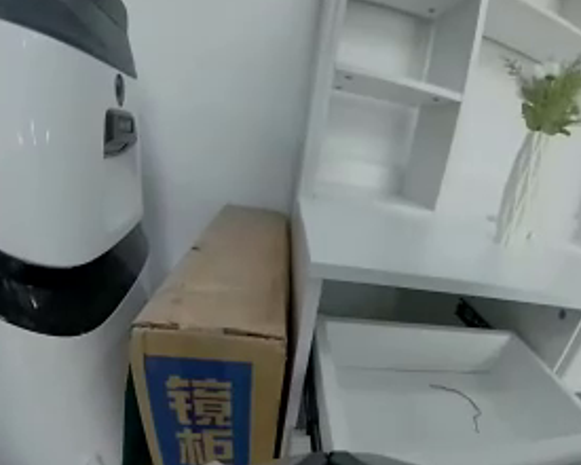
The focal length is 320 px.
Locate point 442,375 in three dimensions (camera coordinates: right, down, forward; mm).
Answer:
(234, 214, 422)

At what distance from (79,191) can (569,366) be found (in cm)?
71.9

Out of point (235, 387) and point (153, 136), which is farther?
point (153, 136)

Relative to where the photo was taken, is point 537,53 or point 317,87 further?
point 537,53

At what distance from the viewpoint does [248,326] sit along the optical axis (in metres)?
0.294

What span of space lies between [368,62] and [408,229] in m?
0.534

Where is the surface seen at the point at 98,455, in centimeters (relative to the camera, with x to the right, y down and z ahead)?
(-32.6, 34.2, 40.2)

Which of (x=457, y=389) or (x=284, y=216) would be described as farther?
(x=284, y=216)

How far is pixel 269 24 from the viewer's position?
2.463ft

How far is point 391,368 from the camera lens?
1.410ft

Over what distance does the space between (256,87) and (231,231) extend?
0.403 meters

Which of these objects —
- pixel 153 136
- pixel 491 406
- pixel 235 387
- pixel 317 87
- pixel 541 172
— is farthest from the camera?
pixel 153 136

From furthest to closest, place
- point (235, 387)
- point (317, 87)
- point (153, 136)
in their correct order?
point (153, 136)
point (317, 87)
point (235, 387)

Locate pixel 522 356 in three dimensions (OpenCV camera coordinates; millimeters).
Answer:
(352, 174, 383)

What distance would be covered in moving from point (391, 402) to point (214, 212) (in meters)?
0.678

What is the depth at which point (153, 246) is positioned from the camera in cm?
90.3

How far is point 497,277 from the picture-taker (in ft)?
1.012

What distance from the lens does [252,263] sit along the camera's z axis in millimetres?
464

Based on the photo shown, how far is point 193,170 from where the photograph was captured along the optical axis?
0.851 m

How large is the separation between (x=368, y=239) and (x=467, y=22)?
556 millimetres

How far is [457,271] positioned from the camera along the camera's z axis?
30.5cm

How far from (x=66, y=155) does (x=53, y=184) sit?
1.64 inches

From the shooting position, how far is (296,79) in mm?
790
